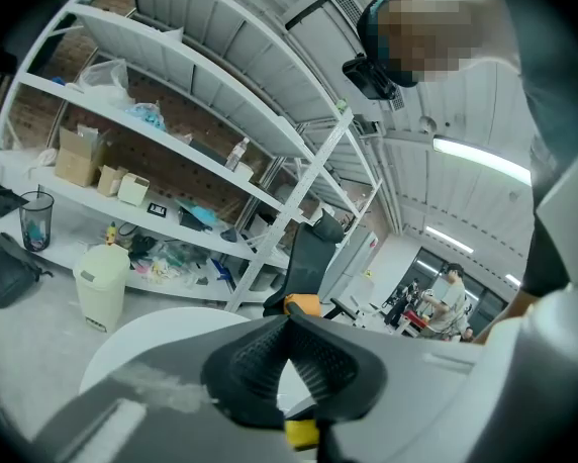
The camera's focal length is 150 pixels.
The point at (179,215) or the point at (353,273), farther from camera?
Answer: the point at (353,273)
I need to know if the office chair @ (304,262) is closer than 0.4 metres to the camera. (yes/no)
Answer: no
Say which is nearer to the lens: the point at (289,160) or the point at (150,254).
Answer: the point at (150,254)
